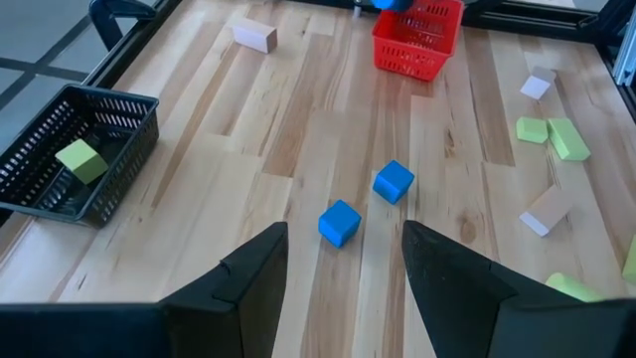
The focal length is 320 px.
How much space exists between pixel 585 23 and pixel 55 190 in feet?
2.678

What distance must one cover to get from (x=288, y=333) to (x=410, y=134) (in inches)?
10.99

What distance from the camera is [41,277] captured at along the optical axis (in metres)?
0.297

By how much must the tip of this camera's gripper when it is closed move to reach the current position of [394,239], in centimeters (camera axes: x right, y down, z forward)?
(6.7, 4.0, 22.7)

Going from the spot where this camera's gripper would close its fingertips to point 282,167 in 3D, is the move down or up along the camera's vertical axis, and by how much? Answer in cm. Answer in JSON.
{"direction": "up", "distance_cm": 3.6}

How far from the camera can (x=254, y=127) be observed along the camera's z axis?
0.412 meters

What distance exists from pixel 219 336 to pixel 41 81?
230.0cm

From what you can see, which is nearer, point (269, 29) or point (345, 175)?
point (345, 175)

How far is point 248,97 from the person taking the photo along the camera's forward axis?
44.1 centimetres

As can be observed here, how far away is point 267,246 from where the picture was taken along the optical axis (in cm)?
8.5

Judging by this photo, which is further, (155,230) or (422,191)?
(422,191)

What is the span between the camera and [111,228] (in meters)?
0.327

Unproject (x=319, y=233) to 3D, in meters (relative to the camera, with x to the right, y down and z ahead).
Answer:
(-0.001, 0.053, 0.336)

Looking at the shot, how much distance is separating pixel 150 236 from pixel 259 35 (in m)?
0.324

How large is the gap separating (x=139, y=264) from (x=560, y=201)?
1.477 feet

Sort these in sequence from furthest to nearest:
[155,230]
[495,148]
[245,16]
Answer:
1. [245,16]
2. [495,148]
3. [155,230]

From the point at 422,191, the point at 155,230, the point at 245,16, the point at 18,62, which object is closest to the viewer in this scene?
the point at 155,230

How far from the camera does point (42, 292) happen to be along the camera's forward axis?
0.290 m

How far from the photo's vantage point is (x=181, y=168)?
37.2 centimetres

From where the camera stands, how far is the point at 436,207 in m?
0.360

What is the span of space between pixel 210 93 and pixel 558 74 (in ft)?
1.760

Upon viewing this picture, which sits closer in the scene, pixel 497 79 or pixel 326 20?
pixel 497 79

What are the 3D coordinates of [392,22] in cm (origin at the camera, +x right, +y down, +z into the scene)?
(11.5, -25.6, 51.3)

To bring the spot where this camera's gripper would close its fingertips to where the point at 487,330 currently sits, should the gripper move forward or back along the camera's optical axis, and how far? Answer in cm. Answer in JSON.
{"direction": "back", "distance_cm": 4.8}

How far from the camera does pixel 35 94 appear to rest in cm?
165.5

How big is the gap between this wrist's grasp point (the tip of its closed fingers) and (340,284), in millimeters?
214

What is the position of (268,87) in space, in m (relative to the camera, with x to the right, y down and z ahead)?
(-0.073, -0.135, 0.456)
